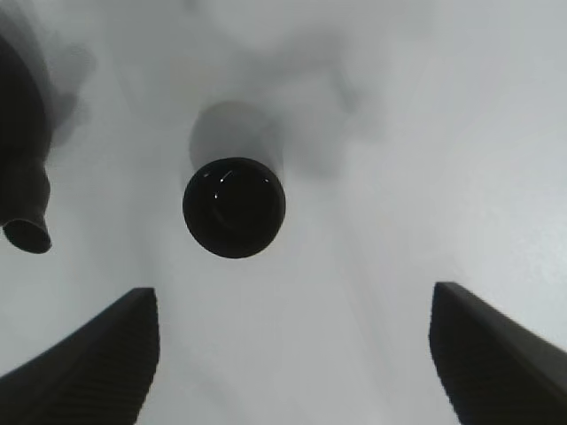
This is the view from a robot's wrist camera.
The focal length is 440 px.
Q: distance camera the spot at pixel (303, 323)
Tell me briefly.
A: 24.2 centimeters or so.
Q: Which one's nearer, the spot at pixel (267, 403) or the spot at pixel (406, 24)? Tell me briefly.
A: The spot at pixel (406, 24), I think.
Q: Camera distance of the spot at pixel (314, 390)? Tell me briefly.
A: Depth: 25.0 centimeters.
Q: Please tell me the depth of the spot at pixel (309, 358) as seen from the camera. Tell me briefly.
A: Estimated at 24.6 centimeters.
